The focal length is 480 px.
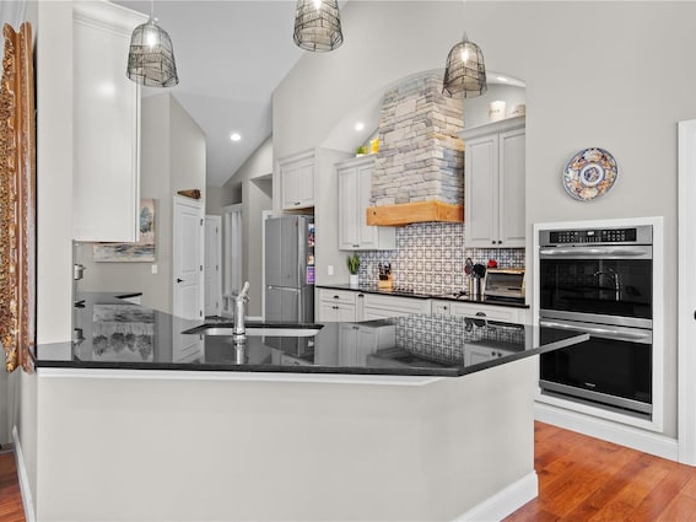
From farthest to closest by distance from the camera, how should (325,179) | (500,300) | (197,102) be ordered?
(197,102) → (325,179) → (500,300)

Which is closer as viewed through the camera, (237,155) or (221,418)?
(221,418)

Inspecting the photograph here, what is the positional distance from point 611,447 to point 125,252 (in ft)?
19.3

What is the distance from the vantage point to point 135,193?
238 cm

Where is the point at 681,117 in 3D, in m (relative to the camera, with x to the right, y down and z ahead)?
(2.07, -0.89, 2.98)

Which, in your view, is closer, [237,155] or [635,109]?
[635,109]

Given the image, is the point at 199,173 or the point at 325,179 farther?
the point at 199,173

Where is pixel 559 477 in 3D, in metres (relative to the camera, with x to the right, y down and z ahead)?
(1.22, 1.25, 2.78)

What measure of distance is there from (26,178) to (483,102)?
4091 millimetres

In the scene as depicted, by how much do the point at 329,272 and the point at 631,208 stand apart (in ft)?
11.4

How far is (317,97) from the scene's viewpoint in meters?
5.97

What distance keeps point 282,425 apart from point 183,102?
6.30 m

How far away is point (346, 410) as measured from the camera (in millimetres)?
1869

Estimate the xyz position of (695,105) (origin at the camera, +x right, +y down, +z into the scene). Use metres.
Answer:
(2.12, -0.95, 2.93)

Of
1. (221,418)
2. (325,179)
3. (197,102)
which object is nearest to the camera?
(221,418)

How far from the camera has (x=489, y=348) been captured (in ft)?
6.33

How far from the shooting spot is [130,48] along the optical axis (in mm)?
2261

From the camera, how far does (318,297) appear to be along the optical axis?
232 inches

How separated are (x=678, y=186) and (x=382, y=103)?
3334 millimetres

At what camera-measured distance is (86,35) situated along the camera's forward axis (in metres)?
2.17

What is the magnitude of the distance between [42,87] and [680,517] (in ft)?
11.5

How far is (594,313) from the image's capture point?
134 inches

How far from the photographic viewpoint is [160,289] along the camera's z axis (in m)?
6.70
